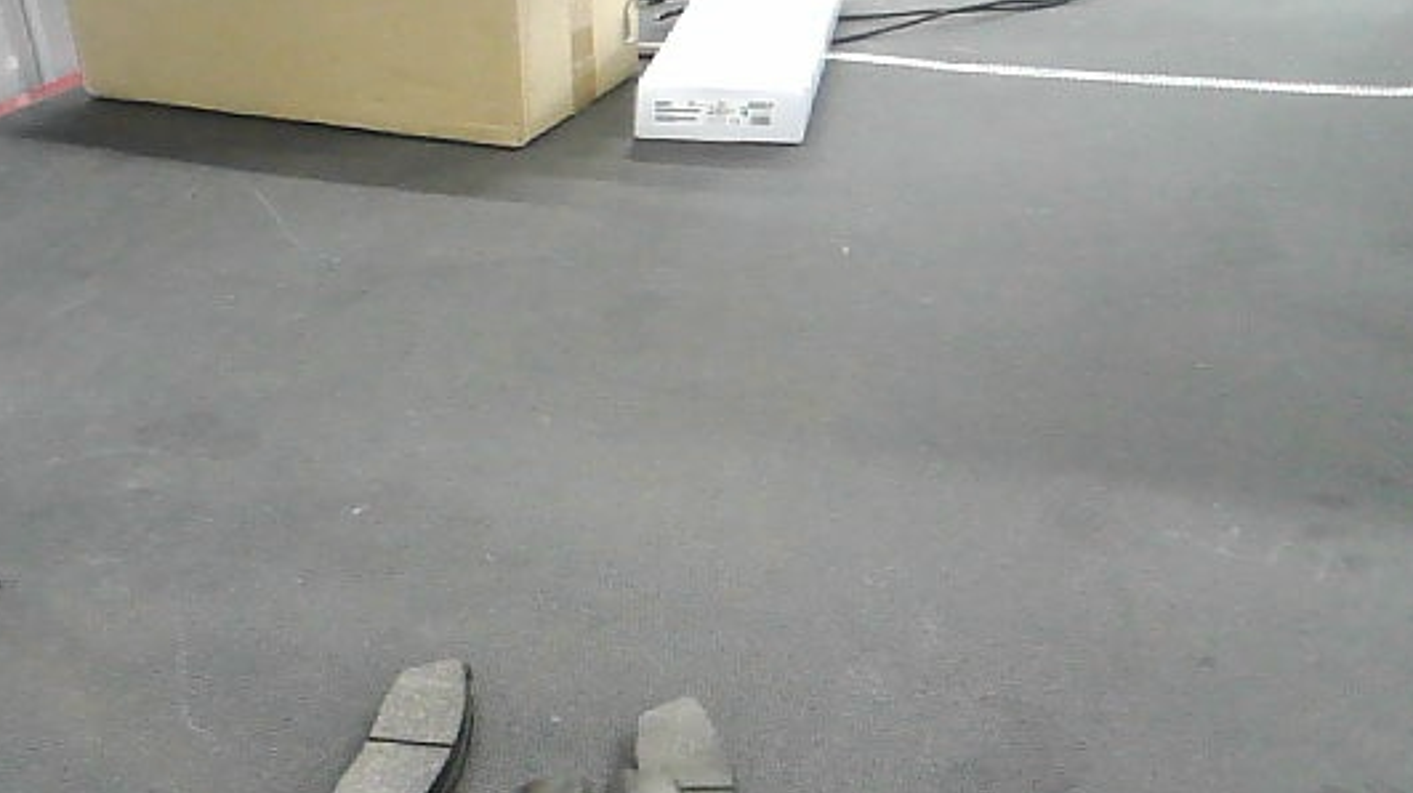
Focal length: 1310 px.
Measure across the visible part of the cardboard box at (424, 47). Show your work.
True size ≈ 50.6 cm
Edge pixels: (78, 47), (634, 47)
Apparent size = 634 - 78 = 556 px
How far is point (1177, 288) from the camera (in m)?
0.819
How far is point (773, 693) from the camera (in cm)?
50.9
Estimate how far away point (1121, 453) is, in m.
0.653
